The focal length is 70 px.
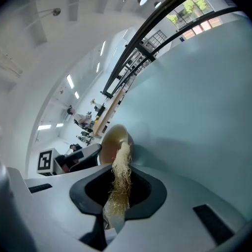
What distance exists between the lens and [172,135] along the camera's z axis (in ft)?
0.412

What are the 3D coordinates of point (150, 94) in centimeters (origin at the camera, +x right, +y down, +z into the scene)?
(9.6, -12.0, 26.6)

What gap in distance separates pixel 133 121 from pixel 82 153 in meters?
0.193

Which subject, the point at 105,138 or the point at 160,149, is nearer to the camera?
the point at 160,149

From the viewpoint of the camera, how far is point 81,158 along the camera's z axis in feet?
0.505

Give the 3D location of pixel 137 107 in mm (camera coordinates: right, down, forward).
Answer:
(50, -76, 301)

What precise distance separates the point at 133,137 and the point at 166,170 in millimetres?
134

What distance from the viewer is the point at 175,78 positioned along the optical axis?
18.3 cm

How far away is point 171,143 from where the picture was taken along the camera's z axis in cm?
11.9

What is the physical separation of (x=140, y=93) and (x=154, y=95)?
4.61 inches

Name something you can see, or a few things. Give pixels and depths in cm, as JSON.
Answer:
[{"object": "bowl", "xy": [108, 144], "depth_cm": 22.1}]

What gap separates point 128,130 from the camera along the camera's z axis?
0.268m

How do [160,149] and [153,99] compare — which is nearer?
[160,149]

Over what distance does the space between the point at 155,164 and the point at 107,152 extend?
14.3cm

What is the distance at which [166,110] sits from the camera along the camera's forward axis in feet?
0.541

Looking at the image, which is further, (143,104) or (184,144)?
(143,104)

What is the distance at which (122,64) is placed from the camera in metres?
0.765

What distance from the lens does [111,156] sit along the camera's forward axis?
21.2cm
